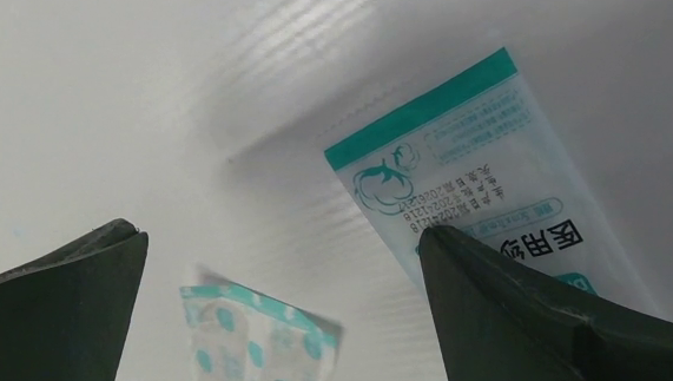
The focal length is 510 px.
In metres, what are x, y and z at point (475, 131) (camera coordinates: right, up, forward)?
(0.037, 0.016, 0.138)

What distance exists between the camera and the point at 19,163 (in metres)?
0.211

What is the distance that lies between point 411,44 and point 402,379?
118 millimetres

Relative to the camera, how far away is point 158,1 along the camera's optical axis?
153 mm

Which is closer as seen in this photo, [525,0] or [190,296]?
[525,0]

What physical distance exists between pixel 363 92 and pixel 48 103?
0.129 m

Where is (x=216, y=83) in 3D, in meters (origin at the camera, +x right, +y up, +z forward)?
(-0.039, 0.034, 0.158)

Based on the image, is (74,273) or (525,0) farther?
(525,0)

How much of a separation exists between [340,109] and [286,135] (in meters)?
0.020

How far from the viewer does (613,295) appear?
14.6 cm

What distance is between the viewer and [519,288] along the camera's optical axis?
96mm

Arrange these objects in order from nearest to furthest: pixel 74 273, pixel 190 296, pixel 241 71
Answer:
pixel 74 273 < pixel 241 71 < pixel 190 296

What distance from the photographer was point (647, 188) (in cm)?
13.0

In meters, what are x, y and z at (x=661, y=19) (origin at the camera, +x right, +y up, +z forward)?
(0.070, 0.037, 0.114)

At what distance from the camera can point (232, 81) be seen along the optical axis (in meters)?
0.156

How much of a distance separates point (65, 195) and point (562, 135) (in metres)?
0.190

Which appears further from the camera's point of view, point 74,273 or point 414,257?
point 414,257

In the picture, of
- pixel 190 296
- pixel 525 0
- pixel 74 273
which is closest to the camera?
pixel 74 273

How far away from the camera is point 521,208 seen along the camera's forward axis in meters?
0.143

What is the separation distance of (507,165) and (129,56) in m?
0.125

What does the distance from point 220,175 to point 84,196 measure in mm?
73

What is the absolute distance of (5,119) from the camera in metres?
0.202

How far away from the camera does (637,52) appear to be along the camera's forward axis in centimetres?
11.8
